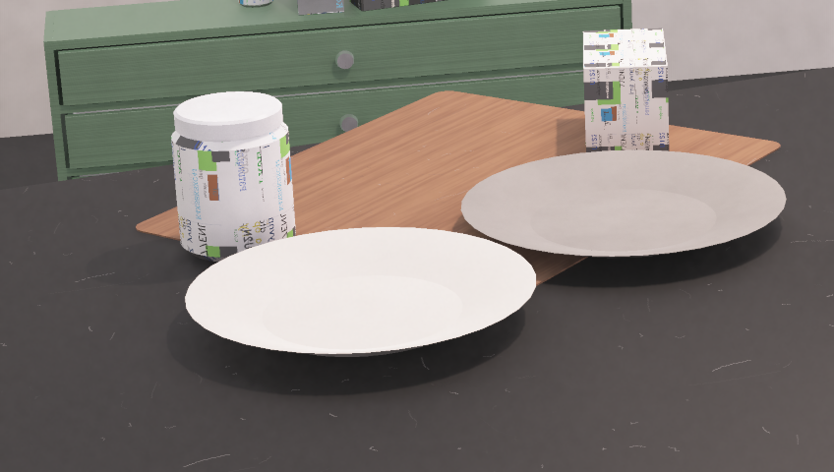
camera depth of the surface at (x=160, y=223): 6.2 ft
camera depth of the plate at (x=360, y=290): 5.7 ft
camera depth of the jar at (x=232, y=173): 5.9 ft
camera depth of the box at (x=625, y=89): 6.5 ft
